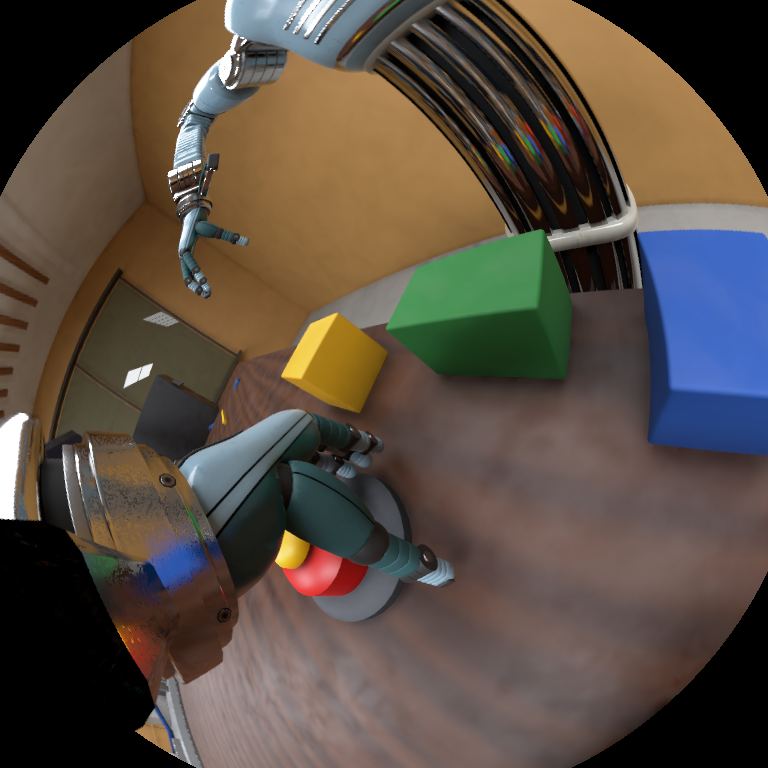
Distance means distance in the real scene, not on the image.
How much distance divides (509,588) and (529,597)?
0.012 meters

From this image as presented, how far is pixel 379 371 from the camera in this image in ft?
0.845

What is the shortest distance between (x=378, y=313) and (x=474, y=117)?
207.0 centimetres

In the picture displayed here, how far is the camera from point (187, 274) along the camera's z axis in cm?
27.8

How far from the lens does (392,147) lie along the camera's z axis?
1.158 m

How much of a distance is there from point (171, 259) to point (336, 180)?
3234 millimetres

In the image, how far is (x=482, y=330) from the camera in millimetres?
118

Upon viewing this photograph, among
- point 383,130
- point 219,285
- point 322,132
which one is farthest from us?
point 219,285

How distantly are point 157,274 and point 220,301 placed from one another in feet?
4.085

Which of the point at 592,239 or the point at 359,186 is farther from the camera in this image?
the point at 359,186

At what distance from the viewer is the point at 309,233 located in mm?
2306

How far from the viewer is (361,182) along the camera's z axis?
4.990 feet

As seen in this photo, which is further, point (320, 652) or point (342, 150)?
point (342, 150)

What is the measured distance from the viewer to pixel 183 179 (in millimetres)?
228

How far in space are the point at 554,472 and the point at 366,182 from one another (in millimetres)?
2100

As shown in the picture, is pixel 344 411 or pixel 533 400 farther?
pixel 344 411

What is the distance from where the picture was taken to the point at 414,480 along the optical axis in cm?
16.3

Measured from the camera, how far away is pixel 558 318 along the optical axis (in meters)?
0.106

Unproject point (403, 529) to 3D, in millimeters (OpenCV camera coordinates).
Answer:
(12, 88, 139)

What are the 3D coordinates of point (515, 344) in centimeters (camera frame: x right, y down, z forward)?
(6.5, -1.9, 11.5)

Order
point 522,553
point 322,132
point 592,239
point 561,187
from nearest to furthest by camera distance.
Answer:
1. point 522,553
2. point 561,187
3. point 592,239
4. point 322,132

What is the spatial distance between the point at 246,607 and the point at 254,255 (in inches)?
156.38

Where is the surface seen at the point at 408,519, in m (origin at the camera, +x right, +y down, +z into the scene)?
(0.016, 0.086, 0.148)
